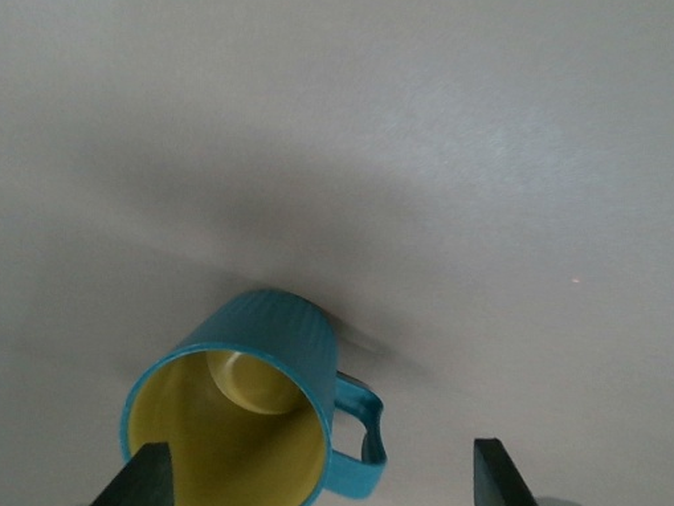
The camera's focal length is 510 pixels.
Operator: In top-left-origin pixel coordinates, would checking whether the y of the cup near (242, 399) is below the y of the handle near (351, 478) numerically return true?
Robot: yes
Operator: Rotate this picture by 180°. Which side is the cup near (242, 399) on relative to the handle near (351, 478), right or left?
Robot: right
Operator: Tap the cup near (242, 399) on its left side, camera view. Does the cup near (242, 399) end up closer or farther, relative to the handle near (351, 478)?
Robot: closer
